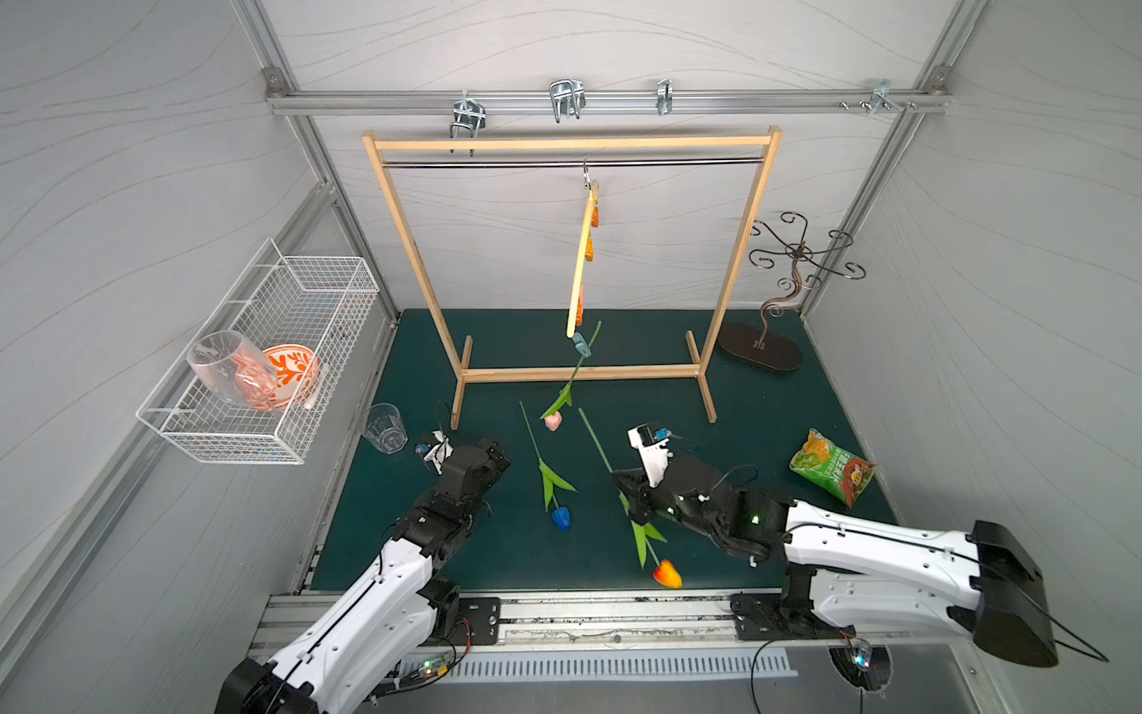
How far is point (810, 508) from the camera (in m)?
0.542
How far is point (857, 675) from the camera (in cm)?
73.5
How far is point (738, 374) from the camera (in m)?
1.116
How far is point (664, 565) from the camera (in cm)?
70.0
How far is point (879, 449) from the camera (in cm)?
98.3
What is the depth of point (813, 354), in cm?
115.4
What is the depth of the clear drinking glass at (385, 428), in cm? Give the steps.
Edges: (385, 402), (385, 453)
Actual size ≈ 11.2 cm
Size in the image = 453 − 402 = 51 px
Focal length ≈ 440 px
Distance = focal length × actual size ÷ size in the image = 440 × 11.2 ÷ 51 = 96.6 cm
